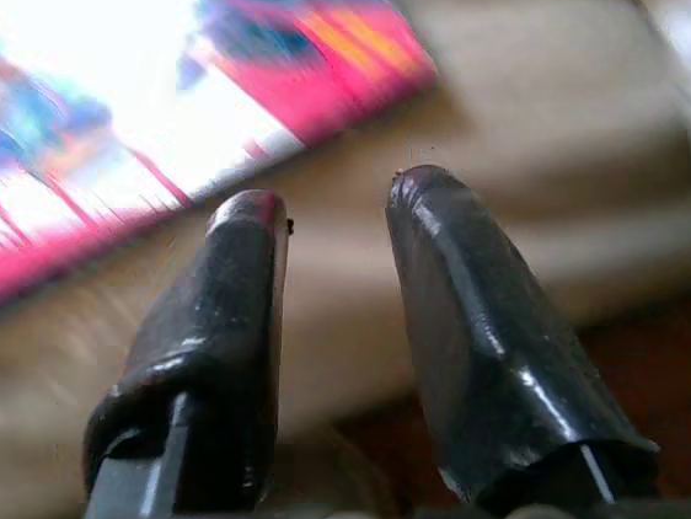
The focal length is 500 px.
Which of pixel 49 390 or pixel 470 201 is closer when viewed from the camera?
pixel 470 201

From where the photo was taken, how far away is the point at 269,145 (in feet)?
0.564

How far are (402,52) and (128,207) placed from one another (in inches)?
4.50

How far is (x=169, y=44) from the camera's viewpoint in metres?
0.193

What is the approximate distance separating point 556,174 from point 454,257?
0.383 feet

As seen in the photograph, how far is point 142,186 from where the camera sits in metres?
0.177

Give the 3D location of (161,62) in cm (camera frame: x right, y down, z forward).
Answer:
(-7.3, -7.8, 19.2)

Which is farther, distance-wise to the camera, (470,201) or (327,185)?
(327,185)

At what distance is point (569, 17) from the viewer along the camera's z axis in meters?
0.174

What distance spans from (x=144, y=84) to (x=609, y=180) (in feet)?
0.570

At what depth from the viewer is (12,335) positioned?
0.180 metres

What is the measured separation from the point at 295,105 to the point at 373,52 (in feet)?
0.112

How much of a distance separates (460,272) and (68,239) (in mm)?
164

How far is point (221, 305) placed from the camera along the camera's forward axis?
6.0 centimetres

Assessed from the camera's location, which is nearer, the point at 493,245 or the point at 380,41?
the point at 493,245

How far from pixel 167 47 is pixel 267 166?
0.231 feet

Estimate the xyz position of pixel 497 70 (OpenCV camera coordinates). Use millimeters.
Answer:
(52, -66, 172)

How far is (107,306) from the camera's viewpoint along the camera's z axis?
0.177 meters

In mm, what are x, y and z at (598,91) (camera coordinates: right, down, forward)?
(85, -56, 167)

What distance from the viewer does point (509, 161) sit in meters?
0.166

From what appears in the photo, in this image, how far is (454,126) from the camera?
0.554ft
